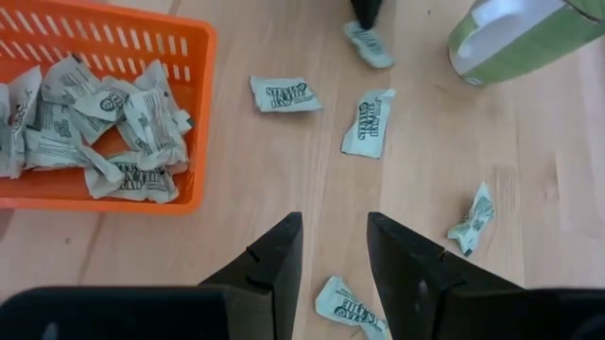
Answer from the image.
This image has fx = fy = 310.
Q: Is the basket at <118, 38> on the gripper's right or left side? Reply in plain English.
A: With the gripper as reference, the basket at <118, 38> sits to the left.
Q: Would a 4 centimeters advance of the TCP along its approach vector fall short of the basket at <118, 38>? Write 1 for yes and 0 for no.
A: 1
